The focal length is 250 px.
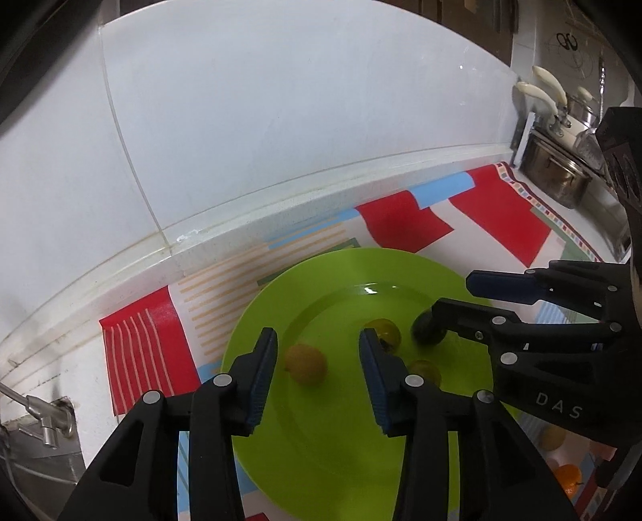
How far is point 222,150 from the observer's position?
0.536 ft

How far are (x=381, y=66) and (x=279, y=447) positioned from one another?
31.6 cm

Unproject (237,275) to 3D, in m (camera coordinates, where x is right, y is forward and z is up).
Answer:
(-0.070, 0.207, -0.003)

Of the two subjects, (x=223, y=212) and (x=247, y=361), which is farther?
(x=223, y=212)

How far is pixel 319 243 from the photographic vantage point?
0.760 feet

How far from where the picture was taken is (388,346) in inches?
5.89

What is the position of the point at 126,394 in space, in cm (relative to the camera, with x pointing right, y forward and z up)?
(-15.1, 13.2, -9.7)

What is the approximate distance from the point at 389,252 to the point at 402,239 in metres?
0.051

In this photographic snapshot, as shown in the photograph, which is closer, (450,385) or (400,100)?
(450,385)

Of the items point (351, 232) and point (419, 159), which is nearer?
point (351, 232)

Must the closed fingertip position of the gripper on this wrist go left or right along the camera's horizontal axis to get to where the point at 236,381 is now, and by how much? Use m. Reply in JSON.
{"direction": "left", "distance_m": 0.029}

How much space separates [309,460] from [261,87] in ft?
0.831

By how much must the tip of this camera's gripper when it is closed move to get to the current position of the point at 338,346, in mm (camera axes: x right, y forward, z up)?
(15, 41, -19)

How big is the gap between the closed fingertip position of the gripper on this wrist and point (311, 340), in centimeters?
4.7

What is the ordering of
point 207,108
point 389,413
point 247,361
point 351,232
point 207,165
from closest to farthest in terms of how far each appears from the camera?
point 389,413 < point 247,361 < point 207,108 < point 207,165 < point 351,232

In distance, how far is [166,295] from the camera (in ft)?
0.618

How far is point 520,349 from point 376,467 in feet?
0.357

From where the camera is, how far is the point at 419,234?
0.255 meters

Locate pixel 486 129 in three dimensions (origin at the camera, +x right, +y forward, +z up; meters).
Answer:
(0.312, 0.321, 0.265)

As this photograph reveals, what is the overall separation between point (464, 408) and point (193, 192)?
217 millimetres

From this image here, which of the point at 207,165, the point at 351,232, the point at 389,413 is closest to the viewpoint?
the point at 389,413

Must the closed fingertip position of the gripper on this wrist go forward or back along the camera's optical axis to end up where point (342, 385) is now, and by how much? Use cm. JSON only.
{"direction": "forward", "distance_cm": 2.2}

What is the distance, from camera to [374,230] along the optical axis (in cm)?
25.0

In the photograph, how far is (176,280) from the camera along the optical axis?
0.644 feet

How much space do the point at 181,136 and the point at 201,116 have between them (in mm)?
20

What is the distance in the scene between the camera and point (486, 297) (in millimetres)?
135

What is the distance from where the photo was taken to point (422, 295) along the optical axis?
19.0 cm
